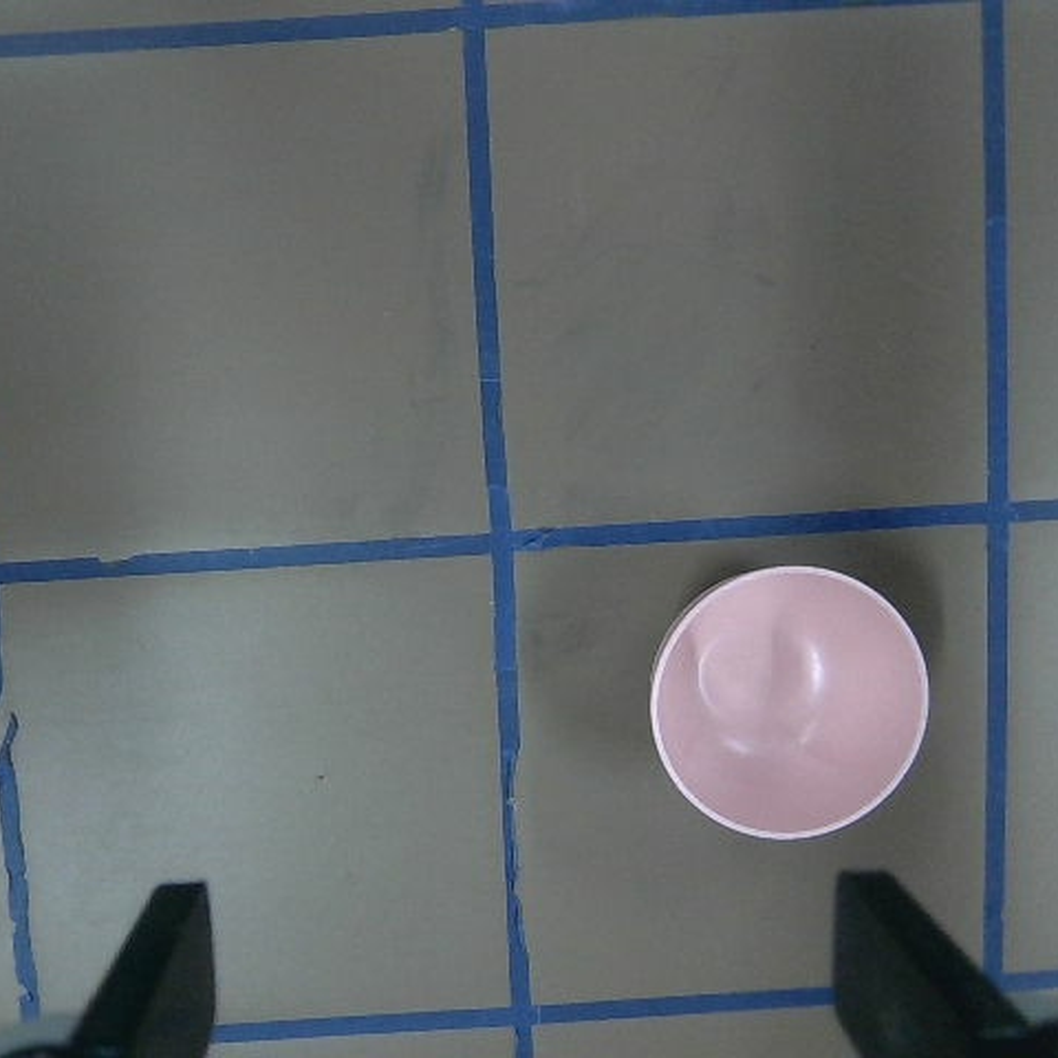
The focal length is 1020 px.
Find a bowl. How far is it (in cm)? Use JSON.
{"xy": [792, 671], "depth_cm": 48.5}
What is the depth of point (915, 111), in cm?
45.9
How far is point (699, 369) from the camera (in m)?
0.472
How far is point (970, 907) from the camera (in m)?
0.502
